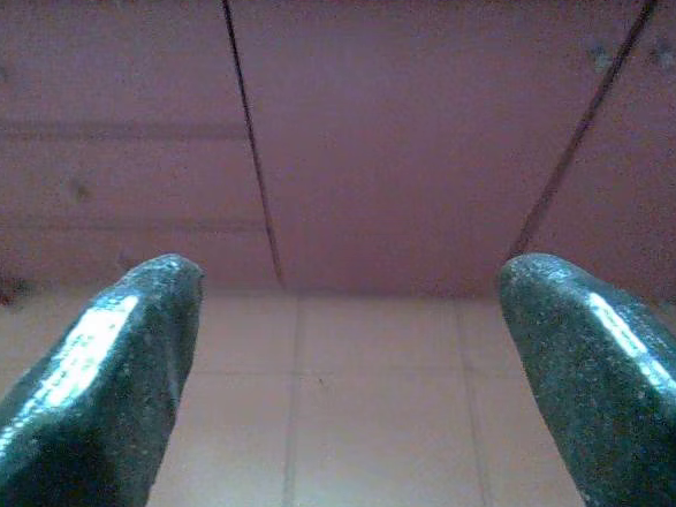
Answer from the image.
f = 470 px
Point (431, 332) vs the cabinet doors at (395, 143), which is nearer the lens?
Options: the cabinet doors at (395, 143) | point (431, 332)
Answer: the cabinet doors at (395, 143)
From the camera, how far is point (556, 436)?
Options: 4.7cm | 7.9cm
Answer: 7.9cm
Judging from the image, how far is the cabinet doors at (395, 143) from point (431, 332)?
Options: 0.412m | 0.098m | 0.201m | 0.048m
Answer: 0.412m
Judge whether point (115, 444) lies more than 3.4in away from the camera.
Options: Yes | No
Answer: No
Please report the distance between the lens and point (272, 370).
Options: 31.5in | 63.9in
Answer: 31.5in
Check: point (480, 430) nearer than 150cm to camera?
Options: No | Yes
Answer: Yes
